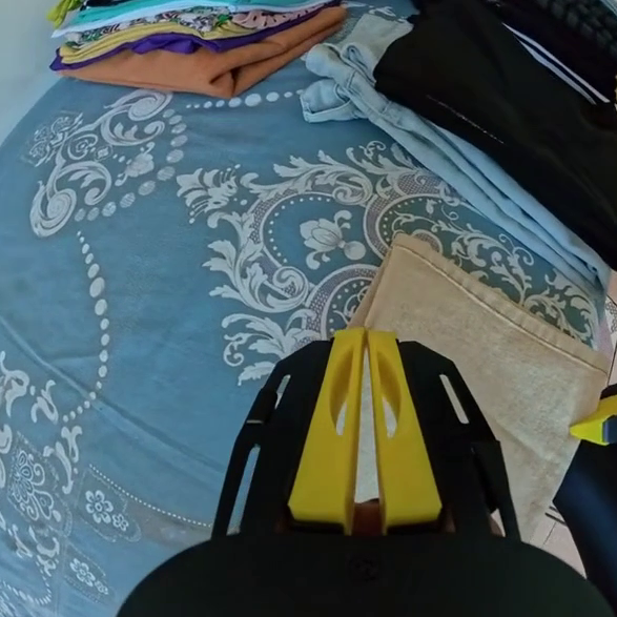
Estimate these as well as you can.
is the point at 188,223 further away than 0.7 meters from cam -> No.
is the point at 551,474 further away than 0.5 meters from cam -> No.
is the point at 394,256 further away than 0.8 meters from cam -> No.
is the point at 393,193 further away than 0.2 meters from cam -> Yes.
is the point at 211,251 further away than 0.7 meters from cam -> No.
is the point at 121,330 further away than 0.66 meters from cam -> No.
